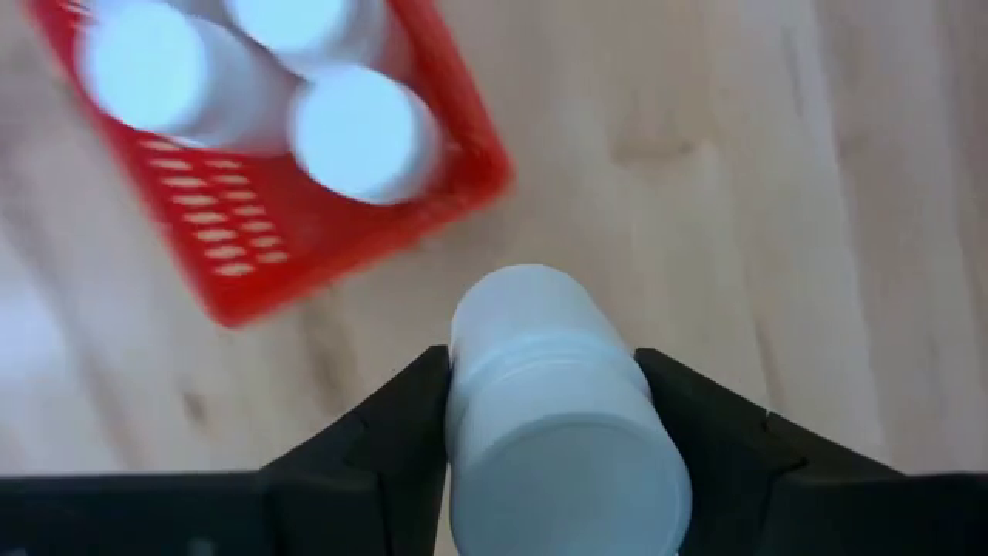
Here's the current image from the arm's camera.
### How far in front of the tool tip does the red basket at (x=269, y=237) sit along the gripper's pointing direction, ignoring sideways offset? Use centimeters.
Roughly 9.9 cm.

### would 2.2 cm of forward travel leave the gripper short of the white-capped bottle at (x=365, y=133)
yes

### Horizontally speaking, is the white-capped bottle at (x=365, y=133) right of the tool tip?
no

